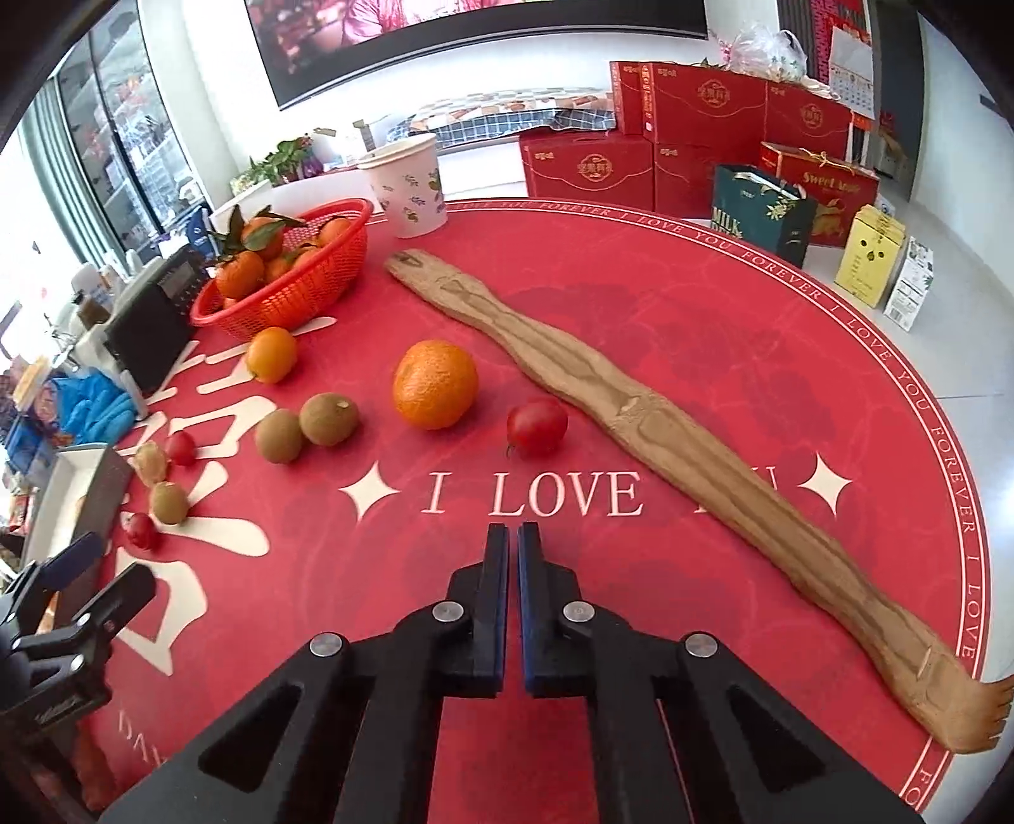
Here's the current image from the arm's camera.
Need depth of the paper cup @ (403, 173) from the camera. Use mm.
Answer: 250 millimetres or so.
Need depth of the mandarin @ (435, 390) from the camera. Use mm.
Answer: 146 millimetres or so.
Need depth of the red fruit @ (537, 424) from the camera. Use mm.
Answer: 142 millimetres or so.
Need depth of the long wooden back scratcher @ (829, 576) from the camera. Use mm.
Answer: 92 millimetres or so.
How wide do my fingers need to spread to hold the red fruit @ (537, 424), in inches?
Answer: roughly 0.9 inches
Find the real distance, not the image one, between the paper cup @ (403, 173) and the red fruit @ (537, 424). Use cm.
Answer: Somewhere around 24.7 centimetres.
